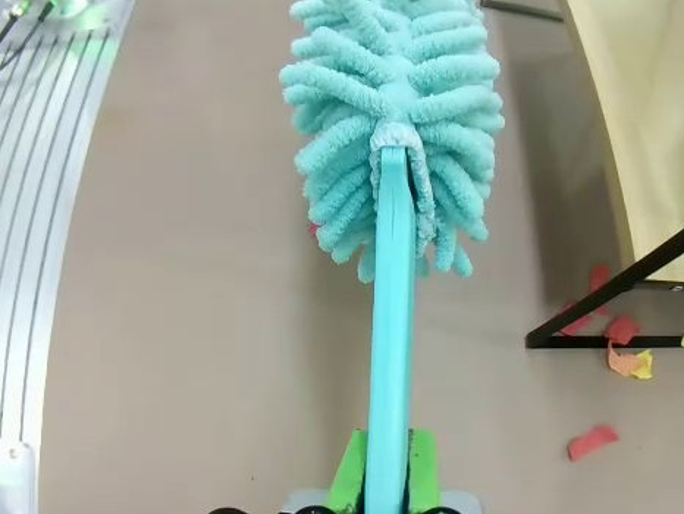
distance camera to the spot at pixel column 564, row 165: 19.0 in.
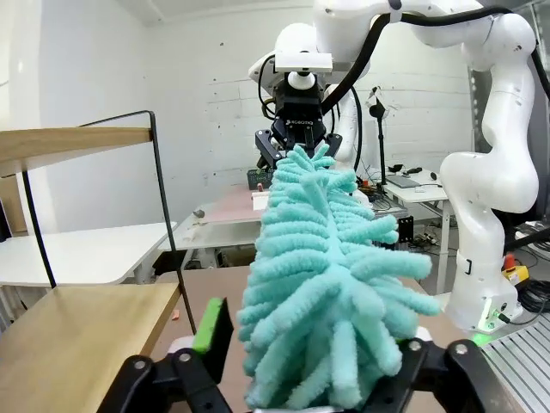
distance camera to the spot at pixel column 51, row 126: 57.4 in.
